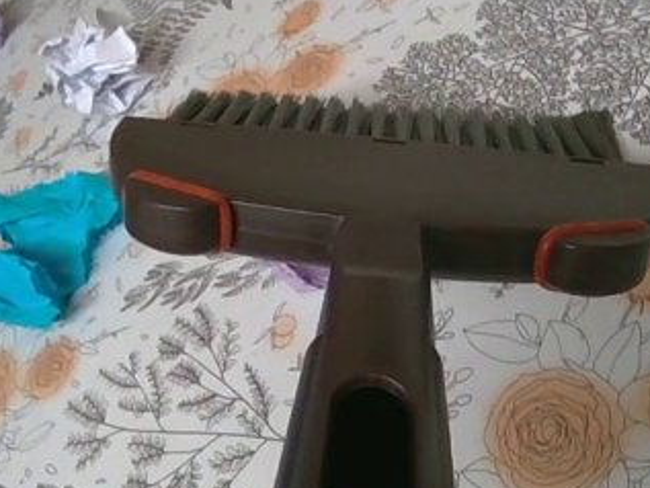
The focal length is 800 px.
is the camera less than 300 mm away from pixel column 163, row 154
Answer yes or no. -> Yes
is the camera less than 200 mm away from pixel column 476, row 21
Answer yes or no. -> No
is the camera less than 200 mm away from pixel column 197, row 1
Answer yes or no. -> No
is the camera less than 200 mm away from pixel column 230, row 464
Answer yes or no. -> No
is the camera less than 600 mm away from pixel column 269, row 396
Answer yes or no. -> Yes
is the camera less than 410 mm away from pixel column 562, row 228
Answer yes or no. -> Yes
